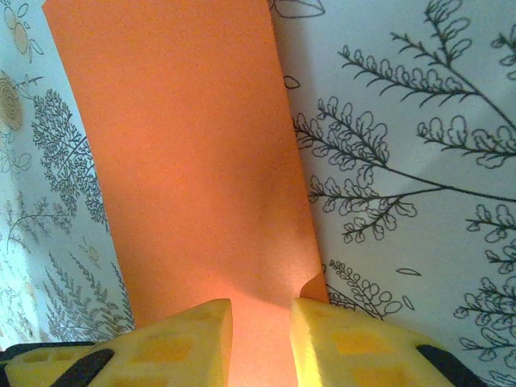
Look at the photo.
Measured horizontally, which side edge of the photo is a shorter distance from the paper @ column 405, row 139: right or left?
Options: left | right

right

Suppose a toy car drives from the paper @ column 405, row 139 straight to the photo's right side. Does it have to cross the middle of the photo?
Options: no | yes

no

